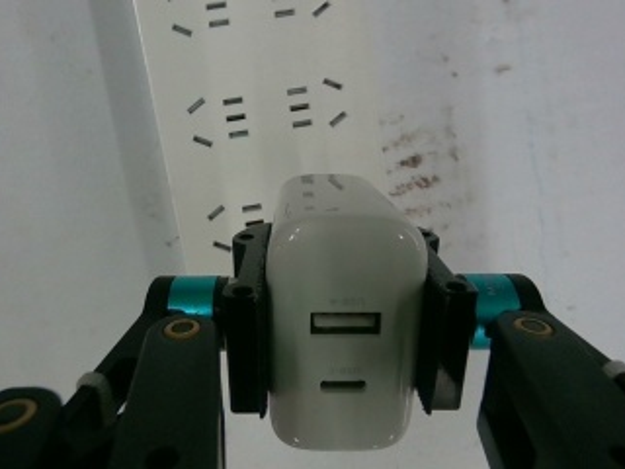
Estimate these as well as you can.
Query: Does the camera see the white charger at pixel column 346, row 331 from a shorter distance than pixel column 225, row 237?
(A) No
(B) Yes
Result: B
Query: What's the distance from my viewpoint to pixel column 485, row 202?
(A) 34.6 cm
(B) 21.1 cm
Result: B
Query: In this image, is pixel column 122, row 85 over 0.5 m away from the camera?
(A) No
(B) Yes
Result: A
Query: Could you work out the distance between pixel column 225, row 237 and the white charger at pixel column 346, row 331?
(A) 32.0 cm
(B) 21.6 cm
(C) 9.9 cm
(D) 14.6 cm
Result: C
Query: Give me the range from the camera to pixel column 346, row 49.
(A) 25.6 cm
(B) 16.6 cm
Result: B
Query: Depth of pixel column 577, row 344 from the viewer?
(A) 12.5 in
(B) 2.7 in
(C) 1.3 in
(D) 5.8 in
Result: B
